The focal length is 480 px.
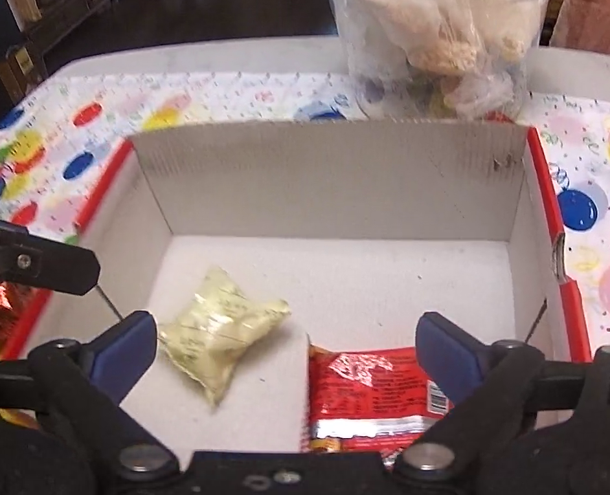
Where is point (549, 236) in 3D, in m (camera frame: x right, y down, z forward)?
(0.120, -0.004, 0.216)

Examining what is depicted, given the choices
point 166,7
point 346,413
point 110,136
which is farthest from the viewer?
point 166,7

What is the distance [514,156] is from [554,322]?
0.388 ft

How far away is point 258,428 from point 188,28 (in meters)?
2.456

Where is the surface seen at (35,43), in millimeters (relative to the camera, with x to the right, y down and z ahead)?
(-1398, -1038, 2062)

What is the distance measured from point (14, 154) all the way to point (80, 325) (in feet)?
1.215

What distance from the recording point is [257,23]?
2.224m

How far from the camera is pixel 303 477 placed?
0.056 metres

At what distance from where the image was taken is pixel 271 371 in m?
0.300

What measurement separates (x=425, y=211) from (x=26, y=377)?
28.4 cm

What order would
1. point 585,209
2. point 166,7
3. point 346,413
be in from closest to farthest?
point 346,413, point 585,209, point 166,7

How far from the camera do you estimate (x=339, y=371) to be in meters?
0.260

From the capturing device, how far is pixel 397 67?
1.305ft

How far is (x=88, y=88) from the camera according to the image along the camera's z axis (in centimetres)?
59.4

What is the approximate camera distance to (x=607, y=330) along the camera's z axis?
271 millimetres

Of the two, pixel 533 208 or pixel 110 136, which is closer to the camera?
pixel 533 208

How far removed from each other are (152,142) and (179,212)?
6.6 cm

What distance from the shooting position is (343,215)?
1.114ft

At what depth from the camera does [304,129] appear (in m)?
0.292

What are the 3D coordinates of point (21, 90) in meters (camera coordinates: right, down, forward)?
(-1.359, -0.730, 1.934)

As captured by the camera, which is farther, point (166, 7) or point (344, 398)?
point (166, 7)

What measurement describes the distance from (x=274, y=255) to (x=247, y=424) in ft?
0.422

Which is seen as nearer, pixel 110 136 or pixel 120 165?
pixel 120 165
